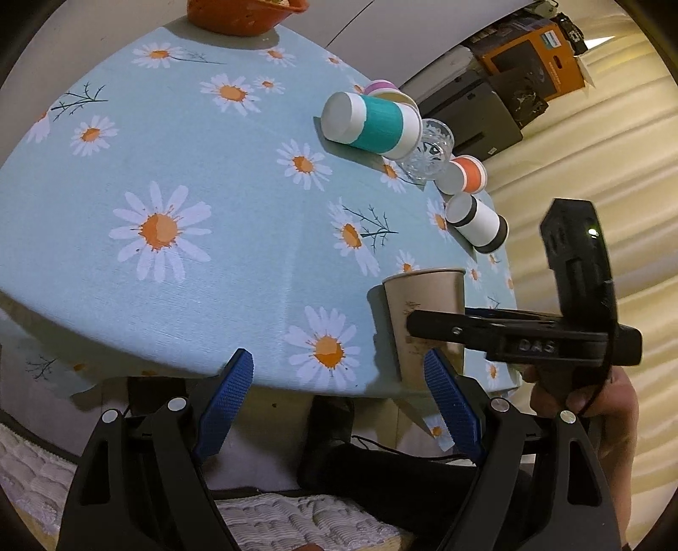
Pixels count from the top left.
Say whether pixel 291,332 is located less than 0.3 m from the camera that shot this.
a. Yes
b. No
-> a
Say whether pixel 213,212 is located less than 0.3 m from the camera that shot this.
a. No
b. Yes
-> b
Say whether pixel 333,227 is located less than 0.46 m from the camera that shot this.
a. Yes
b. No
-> a
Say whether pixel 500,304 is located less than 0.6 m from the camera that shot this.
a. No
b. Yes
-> b
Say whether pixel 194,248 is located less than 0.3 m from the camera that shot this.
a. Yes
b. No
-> a
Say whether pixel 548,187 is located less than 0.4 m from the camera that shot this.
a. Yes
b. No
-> b
